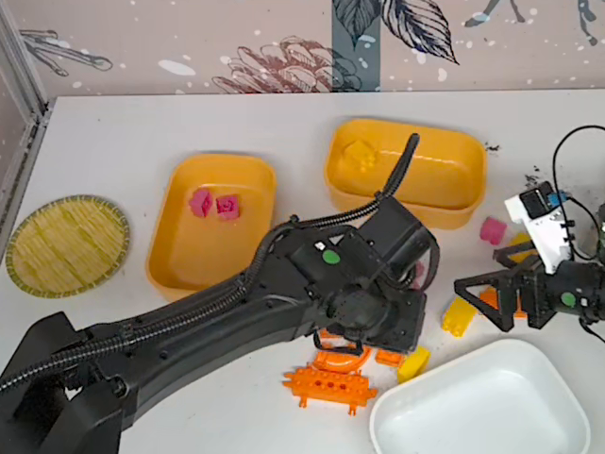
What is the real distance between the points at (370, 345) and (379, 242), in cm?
15.5
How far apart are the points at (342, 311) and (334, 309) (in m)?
0.007
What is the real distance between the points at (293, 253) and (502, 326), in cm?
28.0
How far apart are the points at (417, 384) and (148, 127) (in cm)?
66.7
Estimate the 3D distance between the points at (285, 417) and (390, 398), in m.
0.15
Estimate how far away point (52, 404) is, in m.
0.48
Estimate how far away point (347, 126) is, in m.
1.16
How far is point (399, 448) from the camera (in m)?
0.85
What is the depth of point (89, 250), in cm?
104.1
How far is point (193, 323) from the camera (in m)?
0.49
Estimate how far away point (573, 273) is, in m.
0.73
